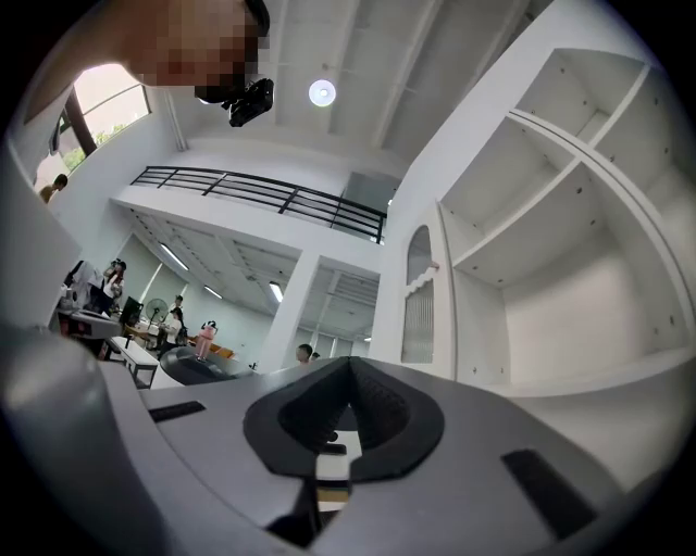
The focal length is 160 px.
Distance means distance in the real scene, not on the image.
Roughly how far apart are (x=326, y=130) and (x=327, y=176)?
191.5 cm

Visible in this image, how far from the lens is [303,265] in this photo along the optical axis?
181.3 centimetres

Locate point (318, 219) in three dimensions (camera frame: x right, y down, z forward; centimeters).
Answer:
(-51.0, -90.4, 250.6)

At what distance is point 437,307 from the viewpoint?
40.1 centimetres

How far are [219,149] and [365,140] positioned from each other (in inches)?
156.65

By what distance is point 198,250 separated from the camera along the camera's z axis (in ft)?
9.962

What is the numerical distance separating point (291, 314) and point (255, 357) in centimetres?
584.9

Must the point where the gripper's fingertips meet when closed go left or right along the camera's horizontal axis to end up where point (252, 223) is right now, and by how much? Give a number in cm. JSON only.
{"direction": "left", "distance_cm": 125.6}

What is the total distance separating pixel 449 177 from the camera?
3.192ft

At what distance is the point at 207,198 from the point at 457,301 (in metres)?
3.132

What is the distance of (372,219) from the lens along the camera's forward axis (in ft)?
8.836

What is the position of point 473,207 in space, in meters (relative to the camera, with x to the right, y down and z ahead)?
(0.500, -0.279, 0.544)

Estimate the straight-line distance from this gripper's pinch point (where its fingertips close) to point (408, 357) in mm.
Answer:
457

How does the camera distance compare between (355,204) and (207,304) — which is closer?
(355,204)

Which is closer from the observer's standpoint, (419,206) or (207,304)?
(419,206)

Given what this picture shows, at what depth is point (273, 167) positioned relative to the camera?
3.040 metres

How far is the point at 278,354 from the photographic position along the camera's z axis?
4.450ft

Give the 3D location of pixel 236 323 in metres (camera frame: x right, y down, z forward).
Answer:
(-4.645, 1.909, 5.798)

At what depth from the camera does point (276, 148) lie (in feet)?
10.189

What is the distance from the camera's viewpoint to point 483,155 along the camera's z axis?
37.3 cm

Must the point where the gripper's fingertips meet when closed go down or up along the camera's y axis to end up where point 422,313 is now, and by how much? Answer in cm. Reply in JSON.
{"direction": "down", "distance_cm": 6.0}

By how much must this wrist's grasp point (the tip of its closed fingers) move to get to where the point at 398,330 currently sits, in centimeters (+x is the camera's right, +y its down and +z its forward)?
(19.2, 15.5, 49.0)

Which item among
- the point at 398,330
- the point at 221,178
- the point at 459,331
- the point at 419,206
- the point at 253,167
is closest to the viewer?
the point at 459,331

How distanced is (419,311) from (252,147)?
4995mm

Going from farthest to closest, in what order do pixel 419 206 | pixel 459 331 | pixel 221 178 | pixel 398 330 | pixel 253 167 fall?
1. pixel 253 167
2. pixel 221 178
3. pixel 419 206
4. pixel 398 330
5. pixel 459 331

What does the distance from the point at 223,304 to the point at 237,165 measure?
18.154 ft

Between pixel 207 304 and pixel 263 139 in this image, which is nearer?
pixel 263 139
